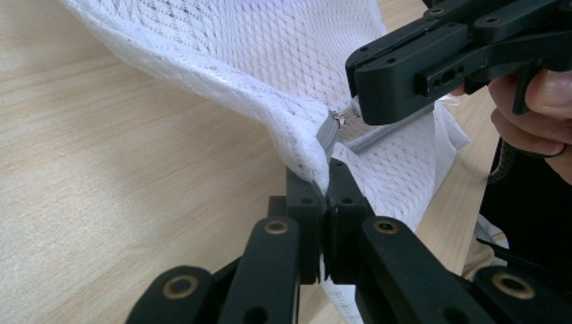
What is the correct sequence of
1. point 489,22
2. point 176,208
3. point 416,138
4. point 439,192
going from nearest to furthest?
point 489,22 < point 176,208 < point 416,138 < point 439,192

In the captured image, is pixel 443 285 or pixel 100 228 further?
pixel 100 228

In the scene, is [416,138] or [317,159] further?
[416,138]

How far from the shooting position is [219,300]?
0.061 m

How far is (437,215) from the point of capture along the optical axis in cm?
23.7

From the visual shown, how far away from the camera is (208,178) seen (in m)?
0.137

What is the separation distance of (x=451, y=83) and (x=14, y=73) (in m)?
0.159

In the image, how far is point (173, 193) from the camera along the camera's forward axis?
12.5 cm

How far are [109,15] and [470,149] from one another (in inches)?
14.04

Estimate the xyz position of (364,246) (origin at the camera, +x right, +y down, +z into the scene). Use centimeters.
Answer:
(1.8, 2.0, 6.8)

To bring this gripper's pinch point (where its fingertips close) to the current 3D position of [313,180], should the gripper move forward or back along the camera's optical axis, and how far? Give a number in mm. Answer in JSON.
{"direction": "back", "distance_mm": 22}

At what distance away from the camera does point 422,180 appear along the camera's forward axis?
191 millimetres

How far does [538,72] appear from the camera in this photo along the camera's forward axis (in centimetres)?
11.2

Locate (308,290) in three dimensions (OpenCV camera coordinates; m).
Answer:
(0.011, 0.063, 0.142)

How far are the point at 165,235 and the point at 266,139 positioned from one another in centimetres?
7.4

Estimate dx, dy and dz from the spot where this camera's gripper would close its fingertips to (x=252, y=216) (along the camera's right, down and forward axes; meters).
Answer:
(-0.026, 0.019, 0.028)

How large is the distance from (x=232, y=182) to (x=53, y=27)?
4.00 inches

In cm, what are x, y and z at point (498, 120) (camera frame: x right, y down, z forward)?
(12.3, -2.4, 16.8)

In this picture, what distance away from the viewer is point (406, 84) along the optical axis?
9.6cm

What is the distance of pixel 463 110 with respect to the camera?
36.6cm

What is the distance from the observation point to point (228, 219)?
134mm

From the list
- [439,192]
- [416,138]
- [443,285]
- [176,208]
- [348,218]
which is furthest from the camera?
[439,192]

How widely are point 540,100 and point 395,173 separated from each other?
0.083m

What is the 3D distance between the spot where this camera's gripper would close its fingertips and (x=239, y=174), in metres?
0.047

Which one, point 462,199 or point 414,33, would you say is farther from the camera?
point 462,199

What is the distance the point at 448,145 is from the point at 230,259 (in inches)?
9.81

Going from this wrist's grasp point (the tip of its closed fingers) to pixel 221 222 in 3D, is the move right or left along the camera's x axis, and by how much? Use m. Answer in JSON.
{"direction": "left", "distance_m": 0.039}
